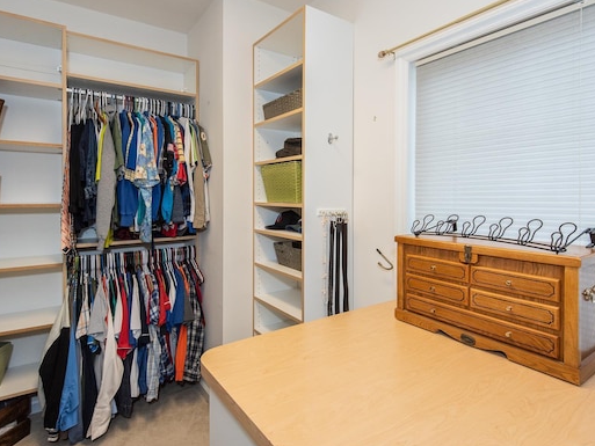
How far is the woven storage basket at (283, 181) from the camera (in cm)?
200.0
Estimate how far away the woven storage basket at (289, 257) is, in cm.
210.7
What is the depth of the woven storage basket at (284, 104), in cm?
202.2
